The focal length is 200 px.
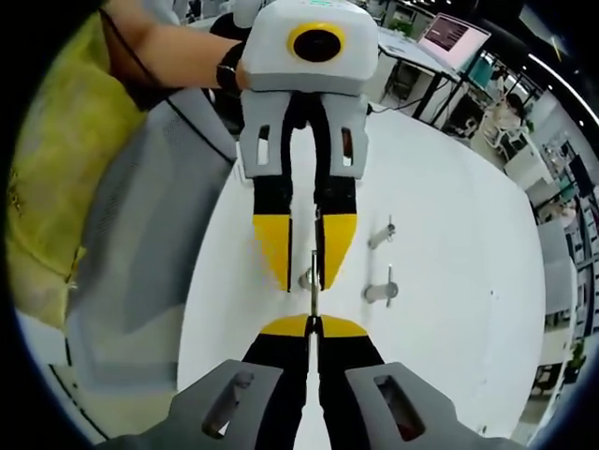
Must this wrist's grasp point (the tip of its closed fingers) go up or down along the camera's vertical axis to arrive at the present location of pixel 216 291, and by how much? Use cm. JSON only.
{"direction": "down", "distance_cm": 2.1}

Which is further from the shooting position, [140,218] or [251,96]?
[140,218]

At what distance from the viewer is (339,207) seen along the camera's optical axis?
0.112 meters

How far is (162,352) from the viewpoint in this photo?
188 mm

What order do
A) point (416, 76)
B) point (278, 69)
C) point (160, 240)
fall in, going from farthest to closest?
1. point (416, 76)
2. point (160, 240)
3. point (278, 69)

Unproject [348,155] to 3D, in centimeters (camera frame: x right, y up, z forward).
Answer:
(2.5, 4.6, 11.8)

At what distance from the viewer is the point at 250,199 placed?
0.958 feet

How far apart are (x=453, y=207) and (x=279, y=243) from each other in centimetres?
41.6

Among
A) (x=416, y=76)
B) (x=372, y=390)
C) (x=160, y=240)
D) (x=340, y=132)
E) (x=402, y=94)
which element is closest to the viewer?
(x=372, y=390)

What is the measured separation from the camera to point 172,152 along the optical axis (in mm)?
209

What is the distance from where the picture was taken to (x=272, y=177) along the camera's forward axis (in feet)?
0.350

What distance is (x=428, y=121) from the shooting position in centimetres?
156.0

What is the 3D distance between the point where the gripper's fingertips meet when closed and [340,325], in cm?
3.8

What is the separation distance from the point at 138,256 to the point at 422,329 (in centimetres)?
42.0

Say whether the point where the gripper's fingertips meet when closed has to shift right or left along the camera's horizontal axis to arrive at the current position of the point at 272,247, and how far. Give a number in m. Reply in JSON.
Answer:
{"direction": "left", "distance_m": 0.024}

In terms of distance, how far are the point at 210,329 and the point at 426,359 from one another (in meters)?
0.329

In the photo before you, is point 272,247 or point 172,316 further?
point 172,316

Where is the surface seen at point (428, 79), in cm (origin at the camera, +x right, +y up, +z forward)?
(119.1, 149.2, 128.6)

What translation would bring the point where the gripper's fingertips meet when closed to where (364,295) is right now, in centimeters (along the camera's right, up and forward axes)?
(7.3, -3.2, 13.3)

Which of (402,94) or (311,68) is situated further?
(402,94)

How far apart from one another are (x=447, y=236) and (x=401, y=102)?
2.153m

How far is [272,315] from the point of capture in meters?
0.234

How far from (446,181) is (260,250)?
432 millimetres

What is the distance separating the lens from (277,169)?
0.350 ft

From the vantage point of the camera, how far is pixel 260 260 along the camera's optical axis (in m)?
0.260

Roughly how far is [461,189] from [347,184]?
1.477ft

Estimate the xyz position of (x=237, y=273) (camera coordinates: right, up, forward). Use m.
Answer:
(-0.096, -0.060, 0.248)
